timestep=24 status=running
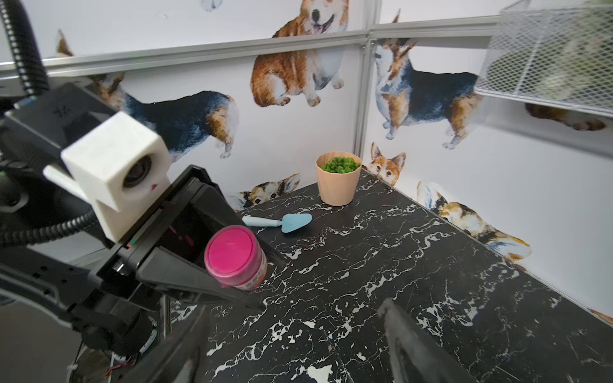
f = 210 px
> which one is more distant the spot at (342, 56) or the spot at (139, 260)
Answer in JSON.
{"answer": "spot at (342, 56)"}
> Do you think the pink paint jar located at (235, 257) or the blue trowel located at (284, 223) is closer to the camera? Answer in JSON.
{"answer": "pink paint jar"}
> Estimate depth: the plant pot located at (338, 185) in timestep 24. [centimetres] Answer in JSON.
{"answer_cm": 60.1}
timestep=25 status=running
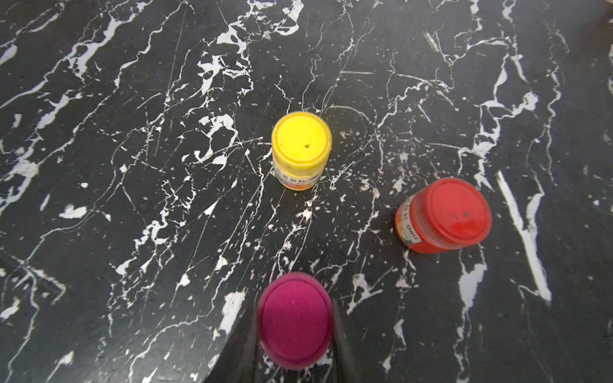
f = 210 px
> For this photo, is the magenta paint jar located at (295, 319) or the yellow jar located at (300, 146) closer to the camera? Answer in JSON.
{"answer": "magenta paint jar"}
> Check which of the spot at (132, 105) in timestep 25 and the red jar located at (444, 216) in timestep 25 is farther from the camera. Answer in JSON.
{"answer": "spot at (132, 105) in timestep 25"}
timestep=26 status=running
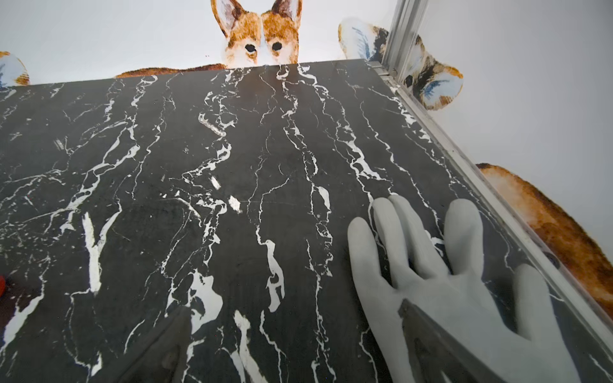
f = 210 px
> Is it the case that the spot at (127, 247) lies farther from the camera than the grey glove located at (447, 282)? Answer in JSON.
{"answer": true}
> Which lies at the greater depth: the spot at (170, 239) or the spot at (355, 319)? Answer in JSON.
{"answer": "spot at (170, 239)"}
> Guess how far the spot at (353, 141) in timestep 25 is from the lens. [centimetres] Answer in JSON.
{"answer_cm": 15.8}
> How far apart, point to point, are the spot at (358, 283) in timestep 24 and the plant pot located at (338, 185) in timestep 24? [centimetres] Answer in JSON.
{"answer_cm": 24.4}
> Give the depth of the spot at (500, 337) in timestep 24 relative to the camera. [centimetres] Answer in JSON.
{"answer_cm": 36.9}
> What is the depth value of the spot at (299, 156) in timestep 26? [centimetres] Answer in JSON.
{"answer_cm": 24.2}
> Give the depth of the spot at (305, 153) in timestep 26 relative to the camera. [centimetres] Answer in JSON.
{"answer_cm": 24.5}
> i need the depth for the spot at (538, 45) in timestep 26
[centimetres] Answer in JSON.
{"answer_cm": 22.1}
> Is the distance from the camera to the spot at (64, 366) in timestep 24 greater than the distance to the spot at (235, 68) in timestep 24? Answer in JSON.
{"answer": false}
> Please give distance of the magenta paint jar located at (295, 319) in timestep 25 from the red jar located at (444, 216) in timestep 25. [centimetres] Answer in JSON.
{"answer_cm": 8.5}
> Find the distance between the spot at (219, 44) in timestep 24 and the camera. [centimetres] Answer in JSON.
{"answer_cm": 49.4}
